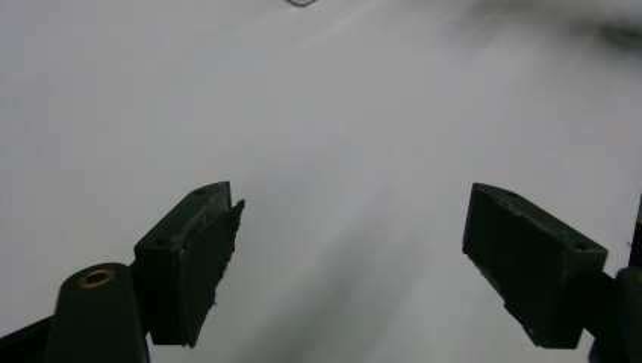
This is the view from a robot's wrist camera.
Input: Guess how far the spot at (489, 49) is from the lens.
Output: 0.310 m
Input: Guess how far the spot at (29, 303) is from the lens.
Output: 0.151 m
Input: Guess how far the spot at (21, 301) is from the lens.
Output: 0.151 m
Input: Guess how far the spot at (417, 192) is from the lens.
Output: 0.210 m
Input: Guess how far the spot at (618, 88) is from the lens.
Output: 0.297 m
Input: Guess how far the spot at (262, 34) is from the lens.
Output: 0.285 m
